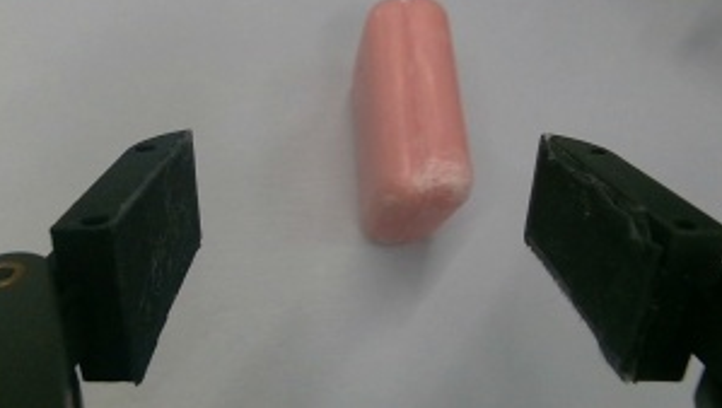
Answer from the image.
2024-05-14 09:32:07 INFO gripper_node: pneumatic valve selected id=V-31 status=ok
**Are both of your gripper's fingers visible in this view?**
Yes, both are visible.

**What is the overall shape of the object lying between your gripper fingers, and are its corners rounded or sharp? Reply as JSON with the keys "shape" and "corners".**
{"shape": "rectangular block", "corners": "rounded"}

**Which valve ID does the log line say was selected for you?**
The log line says valve V-31 was selected.

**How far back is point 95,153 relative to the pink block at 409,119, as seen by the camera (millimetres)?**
40

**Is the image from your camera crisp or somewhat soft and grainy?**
The image looks somewhat soft and grainy.

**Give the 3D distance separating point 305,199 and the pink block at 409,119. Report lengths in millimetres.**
62

